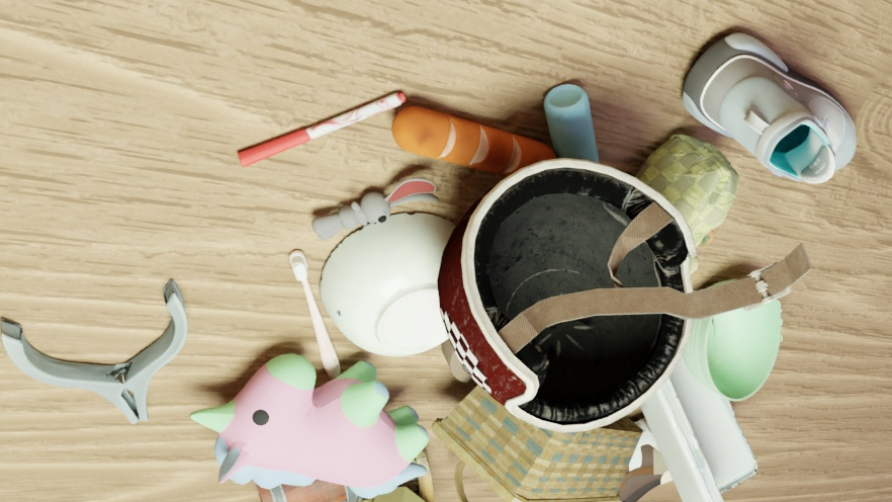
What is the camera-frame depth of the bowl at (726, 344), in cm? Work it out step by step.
Edge pixels: (734, 310), (734, 402)
Physical size across the line of sight ≈ 11.2 cm
Size in the image = 402 - 310 = 92 px
Focal length ≈ 930 px
Distance from the camera = focal length × physical size / size in the image = 930 × 11.2 / 92 = 113.2 cm
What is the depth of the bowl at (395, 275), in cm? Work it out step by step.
Edge pixels: (390, 215), (389, 356)
Physical size across the line of sight ≈ 13.5 cm
Size in the image = √((390 - 389)² + (356 - 215)²) = 141 px
Distance from the camera = focal length × physical size / size in the image = 930 × 13.5 / 141 = 89.0 cm
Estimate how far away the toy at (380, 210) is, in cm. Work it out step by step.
Edge pixels: (312, 229), (435, 186)
Physical size across the line of sight ≈ 11.5 cm
Size in the image = √((435 - 312)² + (229 - 186)²) = 130 px
Distance from the camera = focal length × physical size / size in the image = 930 × 11.5 / 130 = 82.3 cm
